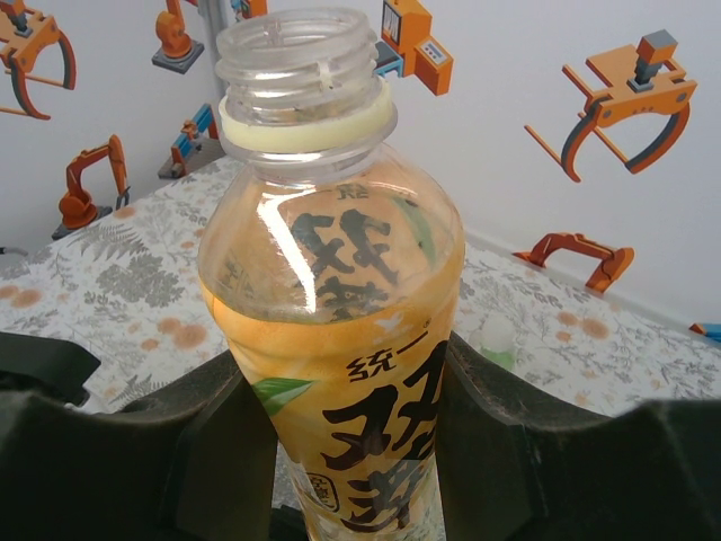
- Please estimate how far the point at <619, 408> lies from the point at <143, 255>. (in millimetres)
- roughly 770mm
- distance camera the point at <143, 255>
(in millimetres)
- roughly 768mm
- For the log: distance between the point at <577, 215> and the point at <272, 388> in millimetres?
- roughly 734mm
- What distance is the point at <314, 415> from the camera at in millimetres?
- roughly 91mm
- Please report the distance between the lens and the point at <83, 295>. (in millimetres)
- roughly 695mm
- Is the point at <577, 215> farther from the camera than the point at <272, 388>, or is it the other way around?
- the point at <577, 215>
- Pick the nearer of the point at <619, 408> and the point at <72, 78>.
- the point at <619, 408>
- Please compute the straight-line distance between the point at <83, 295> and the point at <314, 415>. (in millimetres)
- roughly 741mm
